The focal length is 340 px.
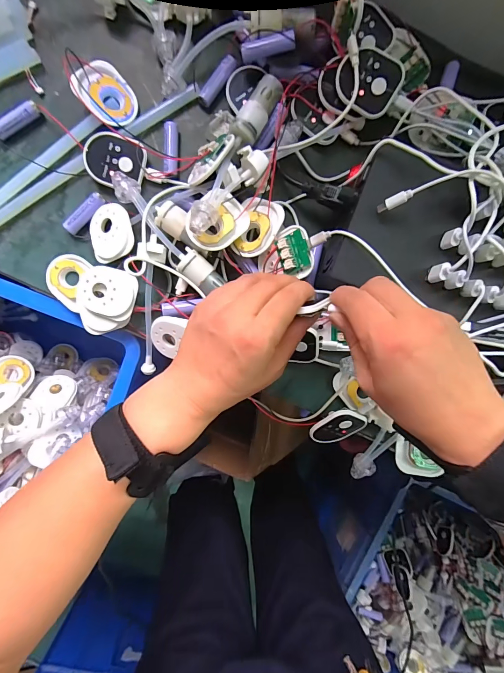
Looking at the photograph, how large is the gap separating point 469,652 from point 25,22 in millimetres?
1167

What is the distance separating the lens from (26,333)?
551 millimetres

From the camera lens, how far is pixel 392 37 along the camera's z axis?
12.41 inches

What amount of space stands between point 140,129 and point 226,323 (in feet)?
0.826

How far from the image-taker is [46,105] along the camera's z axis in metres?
0.339

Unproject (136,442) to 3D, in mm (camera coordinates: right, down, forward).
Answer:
(-74, 68, 217)

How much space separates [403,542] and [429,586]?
0.272ft

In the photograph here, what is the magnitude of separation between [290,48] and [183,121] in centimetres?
12.0

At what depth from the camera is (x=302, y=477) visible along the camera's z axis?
40.48 inches

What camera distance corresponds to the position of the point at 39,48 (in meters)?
0.332

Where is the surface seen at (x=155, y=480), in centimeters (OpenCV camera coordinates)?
(-6.6, 9.8, 22.8)

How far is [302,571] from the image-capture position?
1.873ft

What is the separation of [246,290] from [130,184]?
18.5 centimetres

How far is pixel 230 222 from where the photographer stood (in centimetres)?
31.5

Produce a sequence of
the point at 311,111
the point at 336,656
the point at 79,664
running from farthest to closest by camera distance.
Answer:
the point at 79,664 > the point at 336,656 > the point at 311,111

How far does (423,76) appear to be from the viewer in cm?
33.8

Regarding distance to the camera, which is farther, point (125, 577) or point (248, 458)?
point (125, 577)

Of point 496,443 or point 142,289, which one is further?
point 142,289

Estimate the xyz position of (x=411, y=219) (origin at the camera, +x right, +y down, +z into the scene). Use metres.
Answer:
(0.133, -0.098, 0.281)

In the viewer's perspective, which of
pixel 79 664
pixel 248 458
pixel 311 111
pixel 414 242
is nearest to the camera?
pixel 414 242

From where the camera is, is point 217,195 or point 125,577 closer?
point 217,195

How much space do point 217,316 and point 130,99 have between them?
0.269 m

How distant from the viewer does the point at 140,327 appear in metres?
0.352
